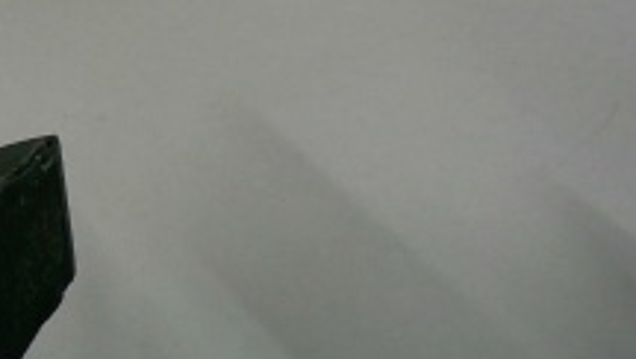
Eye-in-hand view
- the spot at (x=237, y=157) ↔ the spot at (x=133, y=257) distance (inches): 1.1
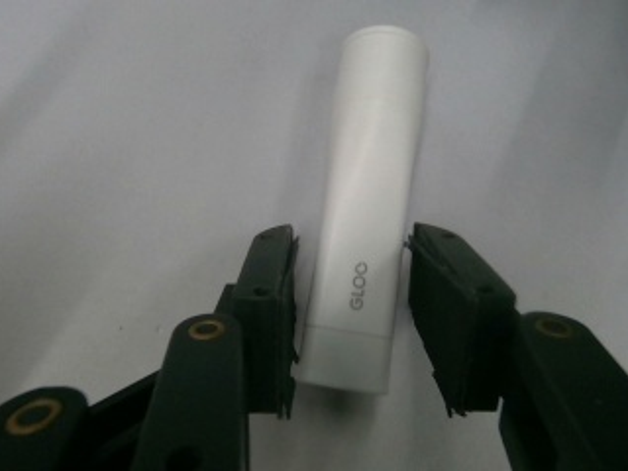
- the spot at (x=218, y=110) ↔ the spot at (x=324, y=256) distance (inches): 2.4
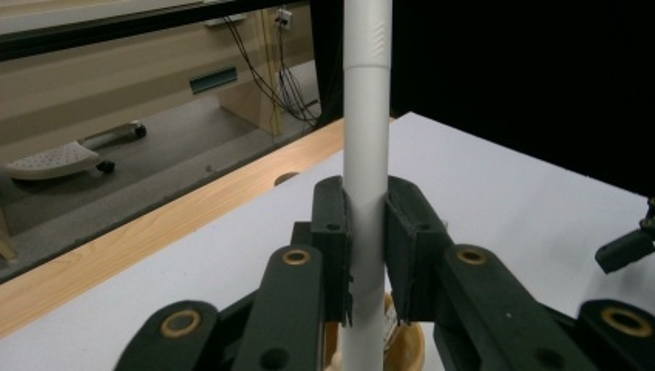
- the spot at (x=135, y=172) ↔ the spot at (x=79, y=108) distance (inches): 19.2
